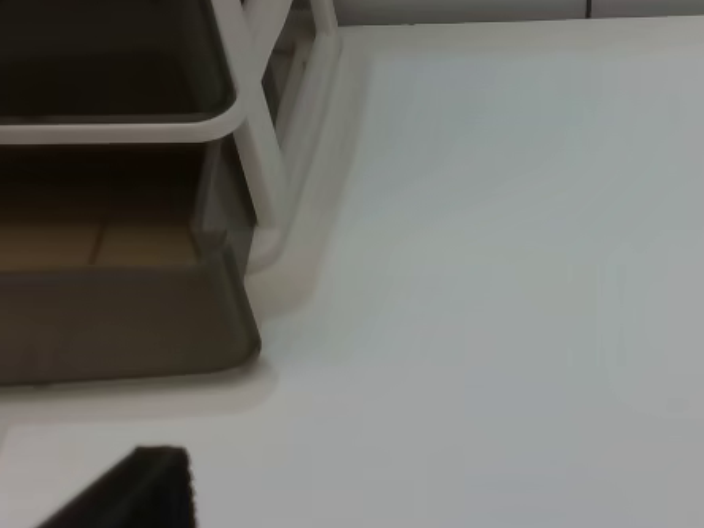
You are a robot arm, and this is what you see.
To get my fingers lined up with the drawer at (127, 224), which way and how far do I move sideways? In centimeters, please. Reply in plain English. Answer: The TCP must translate sideways to align with the drawer at (127, 224), by 16.1 cm to the left.
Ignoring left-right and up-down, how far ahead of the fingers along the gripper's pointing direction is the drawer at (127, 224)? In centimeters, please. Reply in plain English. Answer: Looking down the gripper's axis, the fingertips are behind the drawer at (127, 224) by 32.6 cm.
